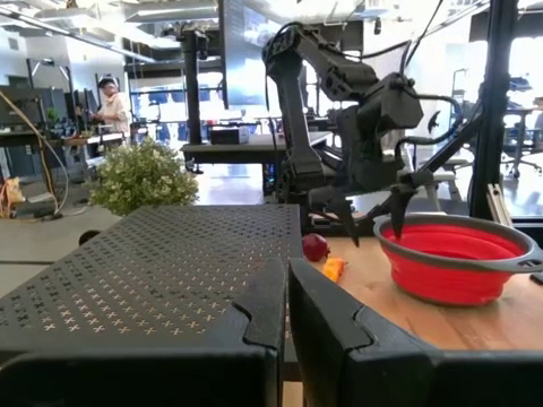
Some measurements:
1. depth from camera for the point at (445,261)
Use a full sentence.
In camera coordinates, the point at (445,261) has a depth of 0.454 m.
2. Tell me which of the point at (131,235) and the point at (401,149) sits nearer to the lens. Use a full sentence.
Out of the point at (131,235) and the point at (401,149), closest to the camera is the point at (131,235).
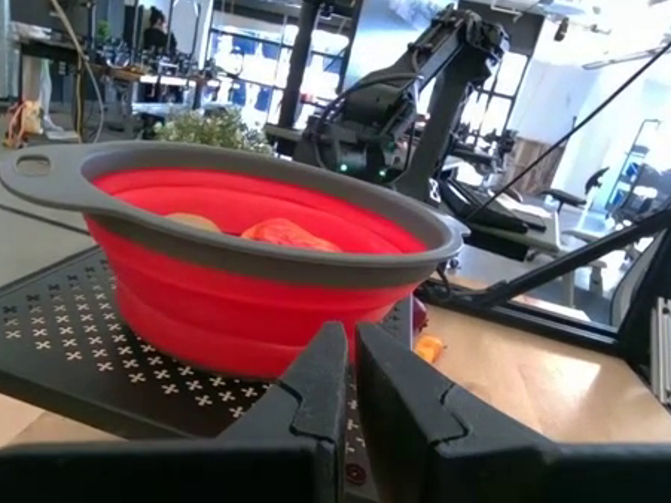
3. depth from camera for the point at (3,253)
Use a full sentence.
In camera coordinates, the point at (3,253) has a depth of 2.487 m.
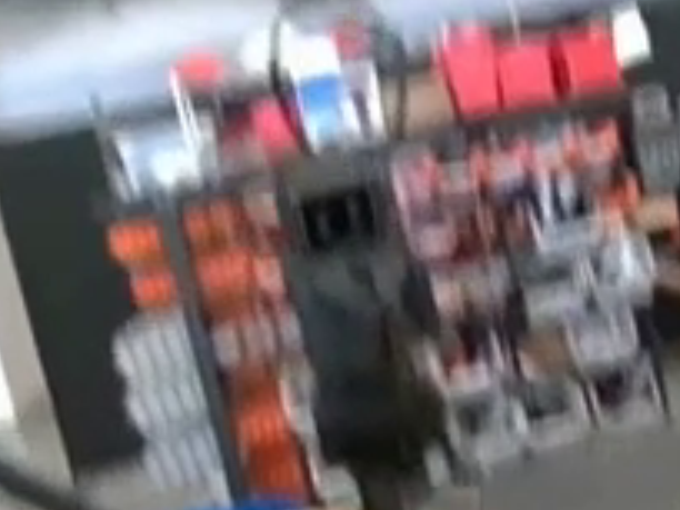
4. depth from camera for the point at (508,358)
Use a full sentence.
In camera coordinates, the point at (508,358) has a depth of 2.479 m.
